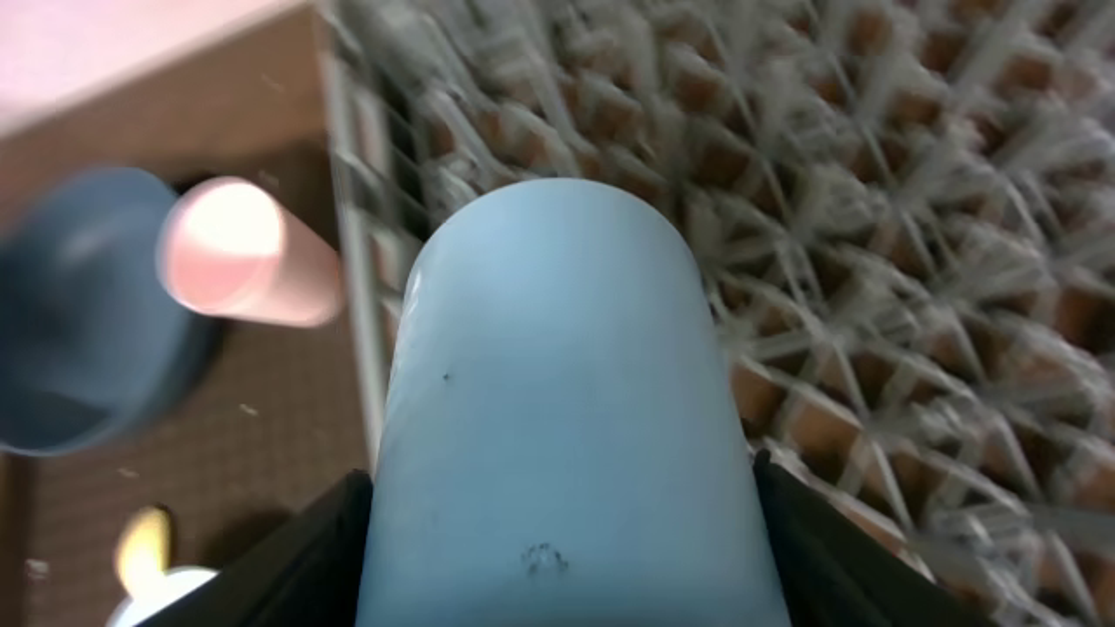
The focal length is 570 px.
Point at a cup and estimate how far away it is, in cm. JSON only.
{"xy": [241, 267], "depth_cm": 34.7}
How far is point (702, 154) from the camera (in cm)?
33.0
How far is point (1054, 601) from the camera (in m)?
0.24
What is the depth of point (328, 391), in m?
0.36
